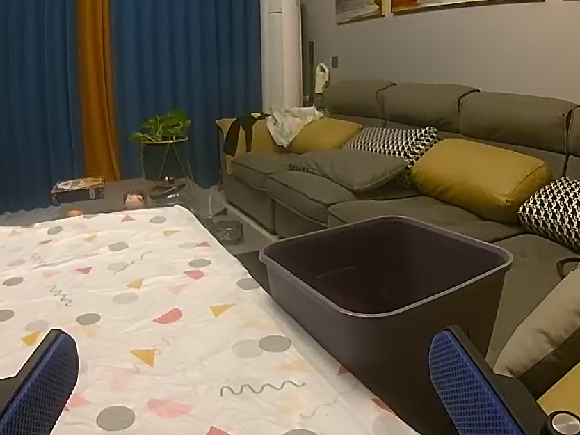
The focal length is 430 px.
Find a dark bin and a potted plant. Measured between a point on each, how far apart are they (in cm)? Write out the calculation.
Dark bin: at (372, 290), depth ≈ 59.8 cm
Potted plant: at (163, 136), depth ≈ 167.2 cm
Difference across the image ≈ 67.5 cm
Depth difference = 167.2 - 59.8 = 107.4 cm
Distance = √(difference across the image² + depth difference²) = √(67.5² + 107.4²) = 126.9 cm
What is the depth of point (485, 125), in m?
1.83
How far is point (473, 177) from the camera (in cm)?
162.7
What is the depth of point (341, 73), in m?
3.27
